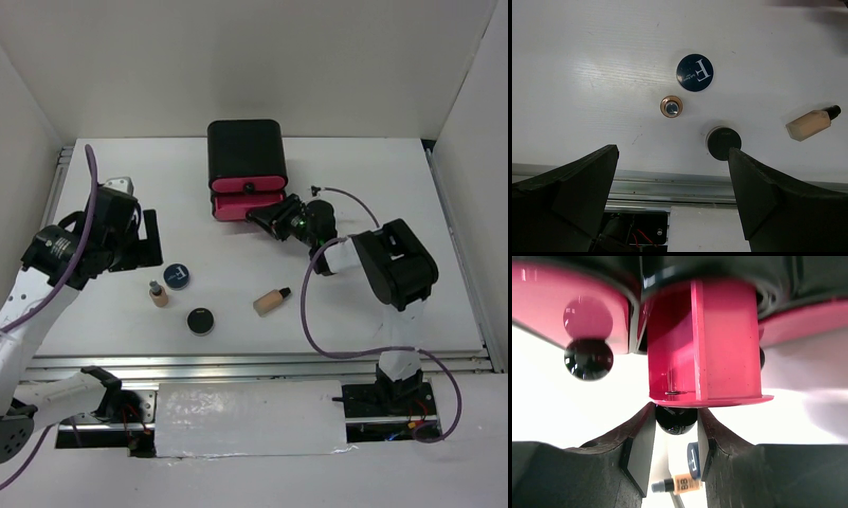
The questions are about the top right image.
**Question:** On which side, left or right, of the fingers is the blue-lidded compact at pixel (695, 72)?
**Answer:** Relative to the end effector, the blue-lidded compact at pixel (695, 72) falls on the right.

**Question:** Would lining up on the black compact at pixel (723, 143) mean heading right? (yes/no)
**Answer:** Yes

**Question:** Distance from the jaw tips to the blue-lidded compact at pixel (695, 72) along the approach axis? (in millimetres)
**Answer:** Looking down the gripper's axis, the fingertips are behind the blue-lidded compact at pixel (695, 72) by 212 mm.

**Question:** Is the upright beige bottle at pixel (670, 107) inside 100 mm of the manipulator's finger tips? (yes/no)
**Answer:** No

